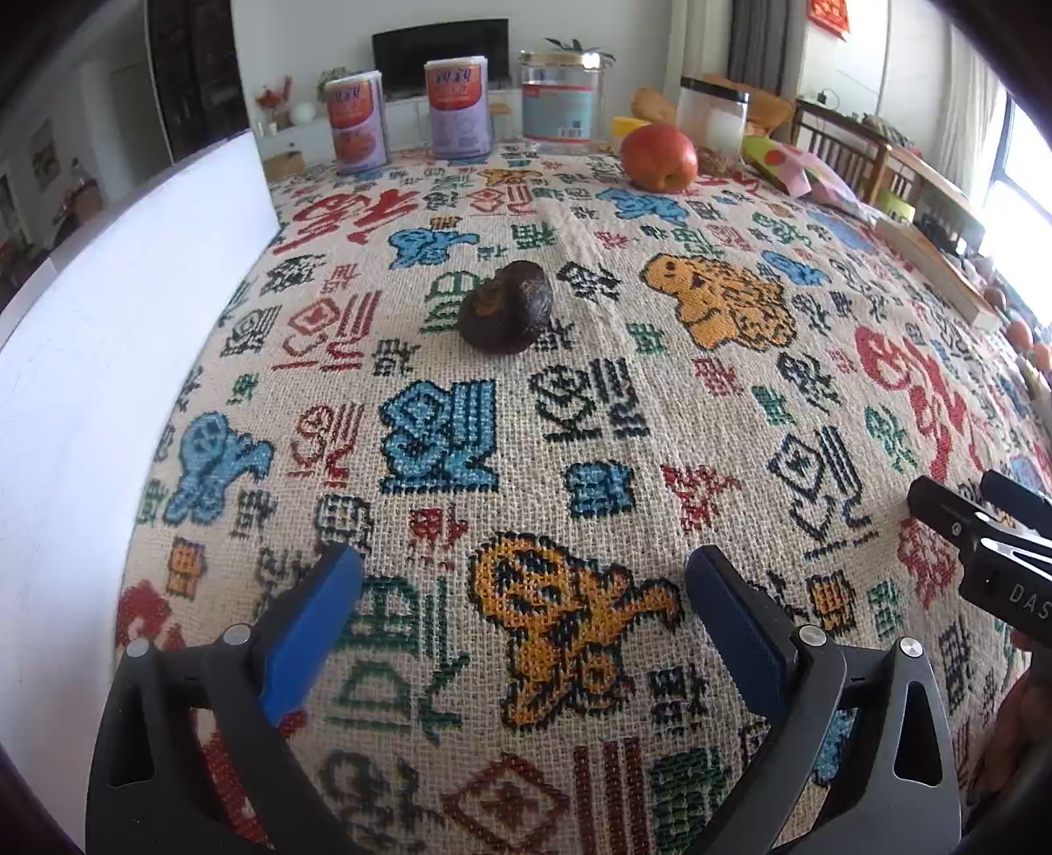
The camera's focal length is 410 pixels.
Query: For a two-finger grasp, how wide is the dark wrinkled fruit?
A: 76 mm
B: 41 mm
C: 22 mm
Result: B
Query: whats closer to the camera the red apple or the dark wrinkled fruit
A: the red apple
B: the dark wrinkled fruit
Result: B
